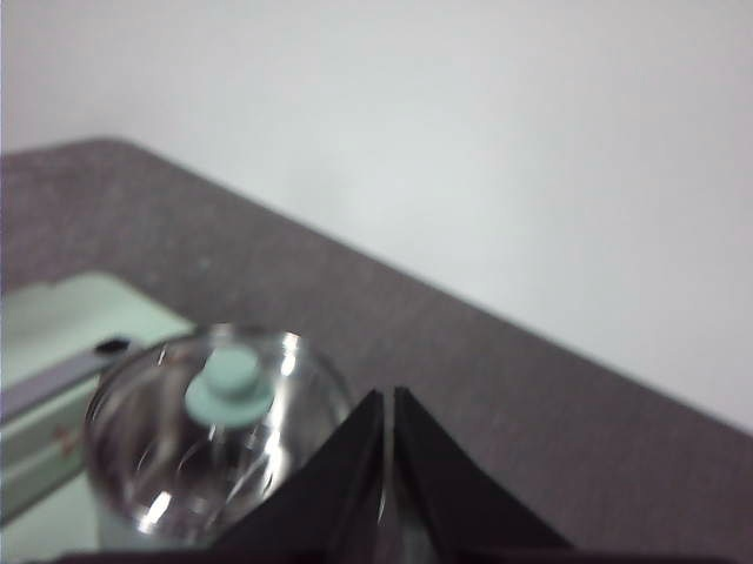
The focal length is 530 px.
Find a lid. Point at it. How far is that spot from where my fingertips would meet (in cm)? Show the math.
Where the fingertips would meet: pixel (390, 407), depth ≈ 12.3 cm
Lid: pixel (207, 417), depth ≈ 29.2 cm
Ahead = object depth - fingertip depth = 29.2 - 12.3 = 16.9 cm
Right of the fingertips ≈ -9.9 cm
Down from the fingertips ≈ 4.6 cm
Total distance = √(ahead² + right² + down²) = √(16.9² + (-9.9)² + 4.6²) = 20.1 cm
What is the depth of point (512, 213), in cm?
67.9
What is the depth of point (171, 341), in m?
0.355
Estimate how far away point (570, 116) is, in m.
0.605
